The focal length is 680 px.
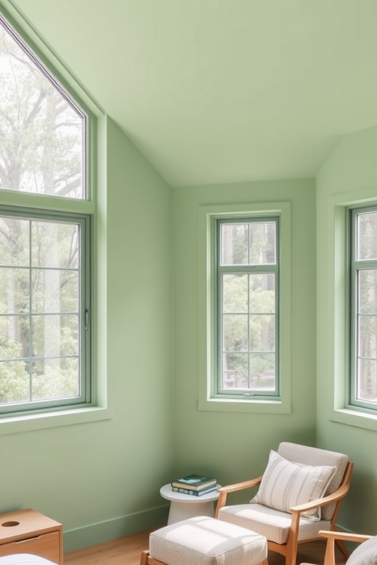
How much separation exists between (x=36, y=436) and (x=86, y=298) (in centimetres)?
111

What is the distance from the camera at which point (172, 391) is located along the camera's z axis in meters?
5.58

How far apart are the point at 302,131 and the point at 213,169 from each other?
82 cm

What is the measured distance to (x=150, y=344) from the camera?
5.43 meters

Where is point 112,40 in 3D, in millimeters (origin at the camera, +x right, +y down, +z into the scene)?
(-491, -1574, 4646)

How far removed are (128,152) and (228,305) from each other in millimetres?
1428

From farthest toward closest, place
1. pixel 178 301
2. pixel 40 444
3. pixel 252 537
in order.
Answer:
1. pixel 178 301
2. pixel 40 444
3. pixel 252 537

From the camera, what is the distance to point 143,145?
17.8ft

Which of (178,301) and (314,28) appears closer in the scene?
(314,28)

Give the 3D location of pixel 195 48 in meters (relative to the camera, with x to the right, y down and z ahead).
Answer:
(0.05, -1.48, 4.49)

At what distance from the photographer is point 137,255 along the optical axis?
5.37 m

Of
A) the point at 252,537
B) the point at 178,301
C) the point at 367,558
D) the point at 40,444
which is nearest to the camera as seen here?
the point at 367,558

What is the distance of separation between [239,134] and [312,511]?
8.92ft

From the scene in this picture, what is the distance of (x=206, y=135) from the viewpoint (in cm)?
518

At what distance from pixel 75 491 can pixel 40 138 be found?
8.38 feet

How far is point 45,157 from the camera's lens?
5052 mm

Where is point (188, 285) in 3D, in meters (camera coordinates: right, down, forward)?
(0.00, 0.03, 5.57)

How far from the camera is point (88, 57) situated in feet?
16.0

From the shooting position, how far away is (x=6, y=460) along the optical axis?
4.53 metres

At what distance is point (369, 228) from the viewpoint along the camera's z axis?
16.1 feet

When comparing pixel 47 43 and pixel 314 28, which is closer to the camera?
pixel 314 28

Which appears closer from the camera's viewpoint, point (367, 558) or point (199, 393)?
point (367, 558)

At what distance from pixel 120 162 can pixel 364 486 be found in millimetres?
2986
